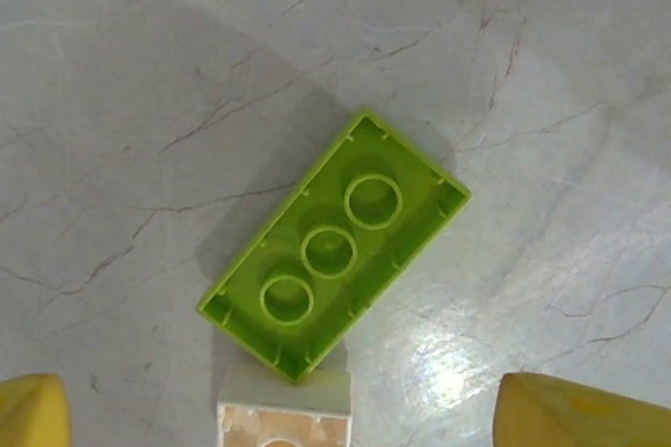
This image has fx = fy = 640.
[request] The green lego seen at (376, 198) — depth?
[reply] 0.15 m
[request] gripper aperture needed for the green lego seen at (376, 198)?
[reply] 0.03 m
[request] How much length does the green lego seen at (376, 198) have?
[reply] 0.06 m
